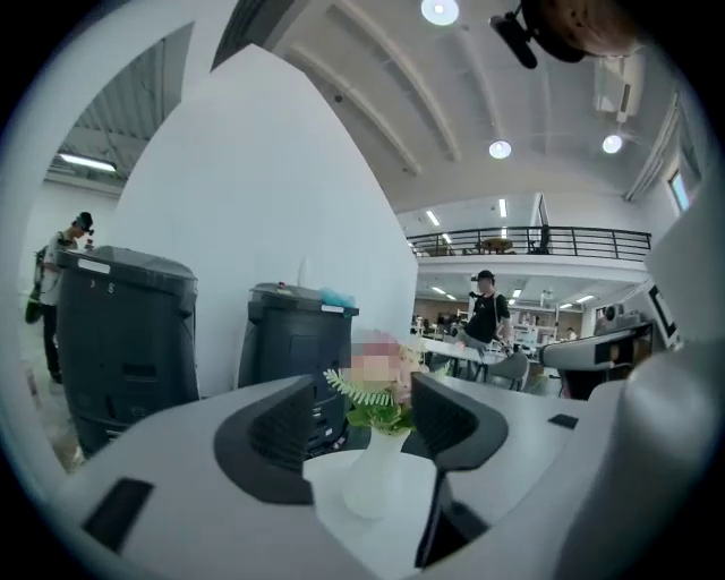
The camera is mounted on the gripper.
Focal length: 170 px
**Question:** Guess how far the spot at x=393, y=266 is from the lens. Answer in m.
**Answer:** 2.68 meters.

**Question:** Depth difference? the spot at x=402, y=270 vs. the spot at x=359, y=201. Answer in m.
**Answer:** 0.88 meters.

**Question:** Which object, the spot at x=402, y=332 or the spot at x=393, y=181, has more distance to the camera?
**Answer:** The spot at x=393, y=181.

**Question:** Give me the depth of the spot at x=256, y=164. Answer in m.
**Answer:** 1.09 meters.

